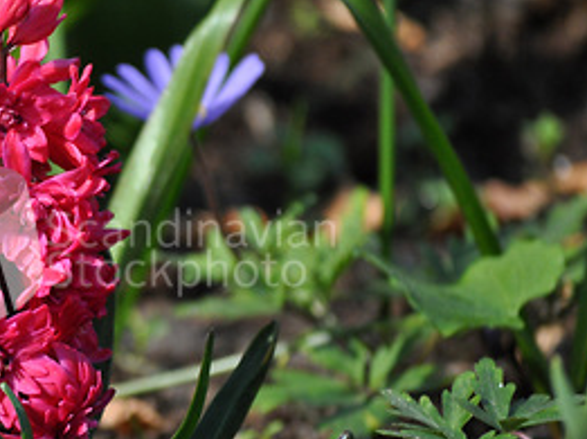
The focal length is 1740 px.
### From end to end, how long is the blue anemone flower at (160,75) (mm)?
50

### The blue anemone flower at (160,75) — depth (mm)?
572

